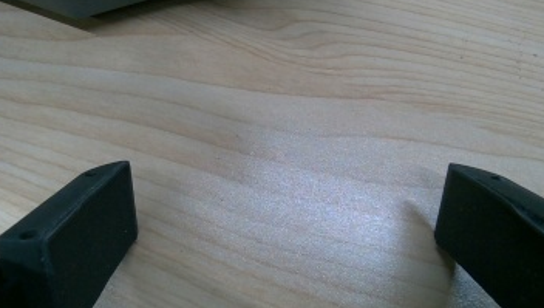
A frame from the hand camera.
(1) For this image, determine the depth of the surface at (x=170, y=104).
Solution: 0.083 m
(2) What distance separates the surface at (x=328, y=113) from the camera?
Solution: 0.084 m
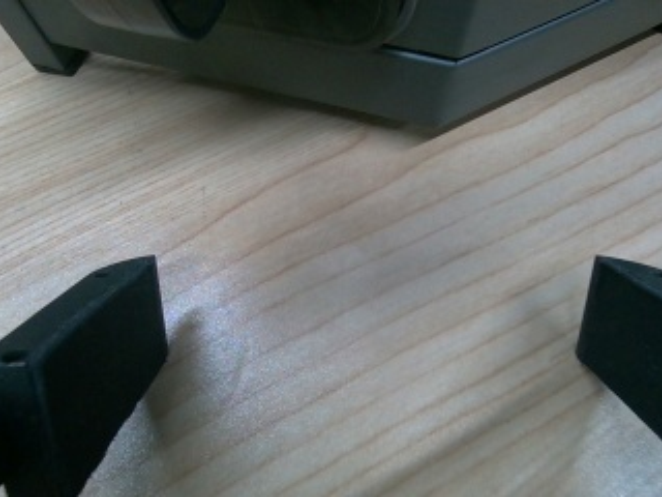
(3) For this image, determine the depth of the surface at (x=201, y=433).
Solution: 0.080 m
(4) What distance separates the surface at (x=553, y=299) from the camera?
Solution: 0.095 m
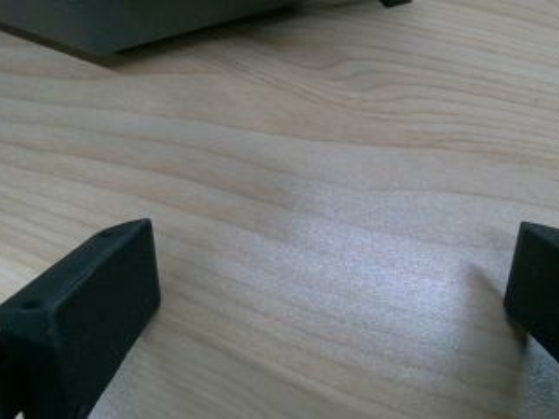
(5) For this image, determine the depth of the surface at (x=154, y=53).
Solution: 0.100 m
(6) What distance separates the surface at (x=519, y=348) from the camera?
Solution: 0.063 m
